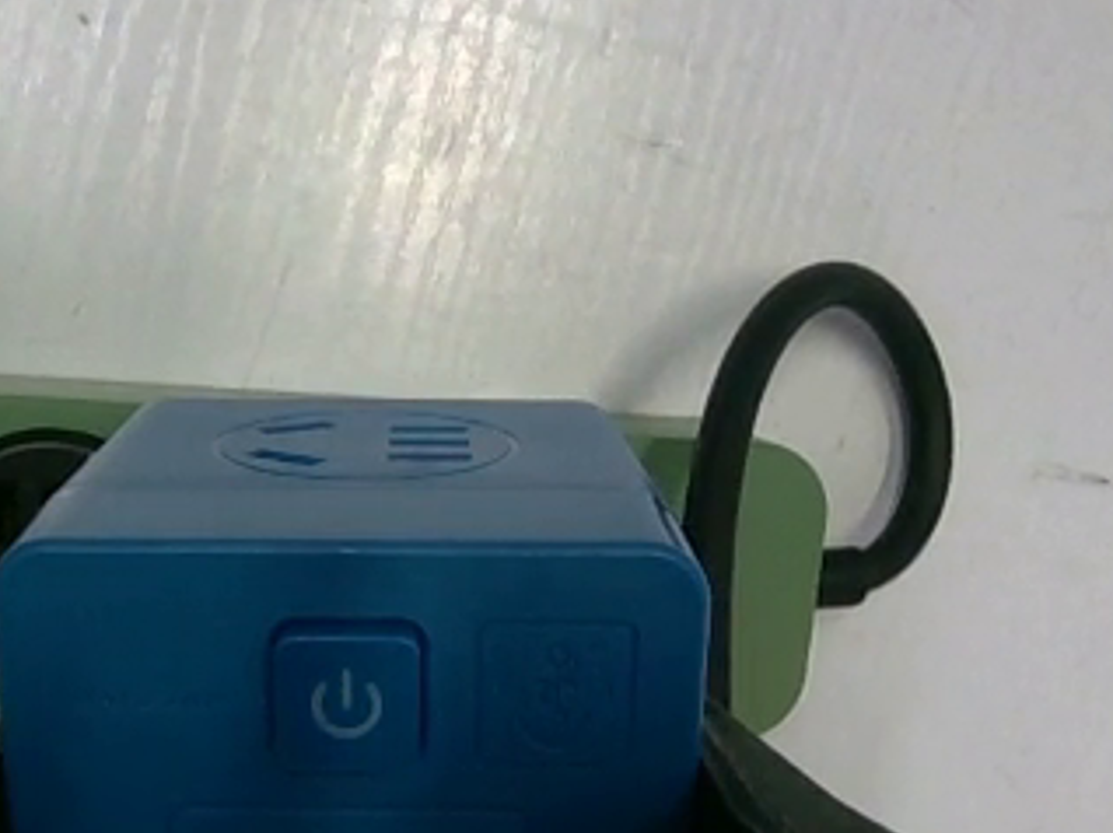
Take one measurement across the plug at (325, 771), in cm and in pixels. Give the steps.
True span ≈ 5.7 cm
Edges: (9, 767), (692, 777)
Span in pixels = sqrt((692 - 9)^2 + (777 - 767)^2) = 683 px
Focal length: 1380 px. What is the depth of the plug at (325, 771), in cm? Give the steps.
Distance from the camera = focal length * true span / span in pixels = 1380 * 5.7 / 683 = 11.5 cm
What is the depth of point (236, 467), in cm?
13.2
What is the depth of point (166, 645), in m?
0.111
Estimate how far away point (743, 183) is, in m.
0.219
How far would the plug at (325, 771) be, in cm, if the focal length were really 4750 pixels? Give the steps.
Distance from the camera = focal length * true span / span in pixels = 4750 * 5.7 / 683 = 39.6 cm
